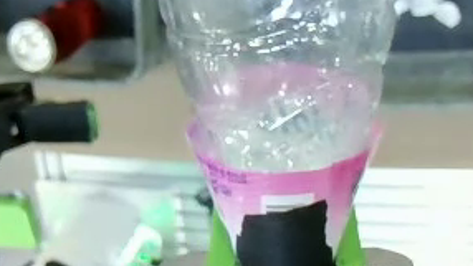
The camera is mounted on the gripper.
To pick up the red can, how wide is it across? [millimeters]
52
